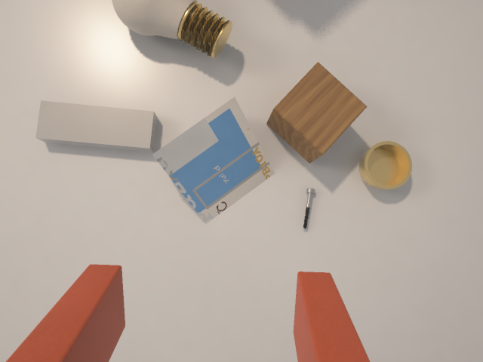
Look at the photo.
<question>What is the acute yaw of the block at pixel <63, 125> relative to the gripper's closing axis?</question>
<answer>3°</answer>
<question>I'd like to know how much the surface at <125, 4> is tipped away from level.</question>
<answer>49°</answer>
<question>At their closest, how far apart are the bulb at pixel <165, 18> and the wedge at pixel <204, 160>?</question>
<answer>35 millimetres</answer>
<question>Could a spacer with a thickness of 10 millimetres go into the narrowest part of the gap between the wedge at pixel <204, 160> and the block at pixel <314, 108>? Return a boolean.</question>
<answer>true</answer>
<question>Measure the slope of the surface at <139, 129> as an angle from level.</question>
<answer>0°</answer>
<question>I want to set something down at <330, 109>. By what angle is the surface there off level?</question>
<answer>0°</answer>
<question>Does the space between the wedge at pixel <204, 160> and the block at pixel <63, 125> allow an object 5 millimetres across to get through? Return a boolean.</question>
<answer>true</answer>
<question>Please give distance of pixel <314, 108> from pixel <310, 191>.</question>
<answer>57 millimetres</answer>
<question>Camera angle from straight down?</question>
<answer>6°</answer>
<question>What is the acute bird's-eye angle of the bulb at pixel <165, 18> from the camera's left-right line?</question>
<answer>29°</answer>
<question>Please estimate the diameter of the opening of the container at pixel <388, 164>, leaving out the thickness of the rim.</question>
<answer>27 millimetres</answer>
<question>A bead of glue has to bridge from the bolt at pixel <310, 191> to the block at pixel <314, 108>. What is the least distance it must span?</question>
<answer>17 millimetres</answer>
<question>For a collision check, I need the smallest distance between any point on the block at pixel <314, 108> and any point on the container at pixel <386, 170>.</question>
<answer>21 millimetres</answer>
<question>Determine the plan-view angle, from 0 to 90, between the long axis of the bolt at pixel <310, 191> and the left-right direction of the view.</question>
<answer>80°</answer>
